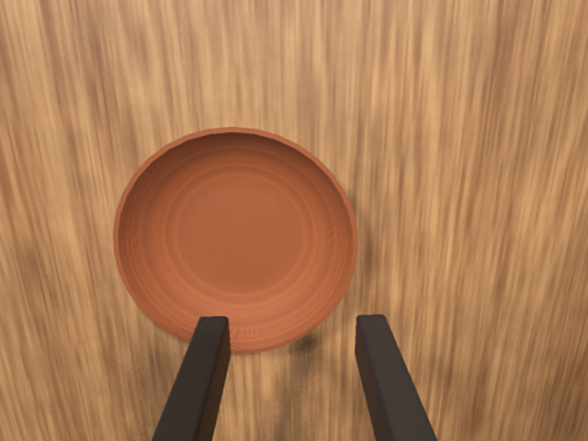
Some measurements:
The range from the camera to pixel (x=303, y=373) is 32 centimeters.
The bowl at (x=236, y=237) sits 28 centimeters from the camera.
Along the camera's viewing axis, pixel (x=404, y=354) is 32 centimeters out.
